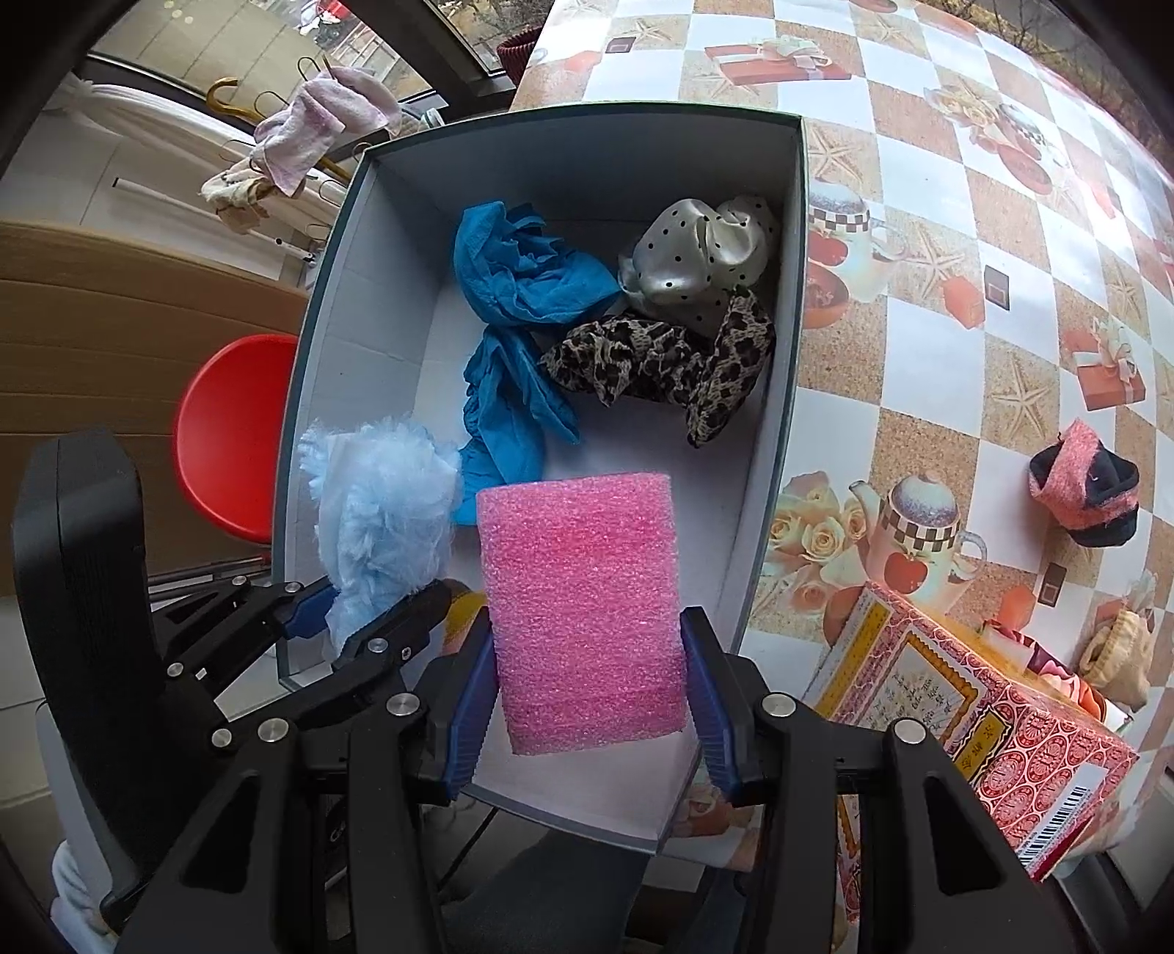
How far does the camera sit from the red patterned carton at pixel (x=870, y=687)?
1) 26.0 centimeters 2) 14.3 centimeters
2
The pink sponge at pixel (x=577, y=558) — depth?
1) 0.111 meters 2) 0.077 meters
1
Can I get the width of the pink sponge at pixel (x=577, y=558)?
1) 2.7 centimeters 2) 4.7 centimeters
2
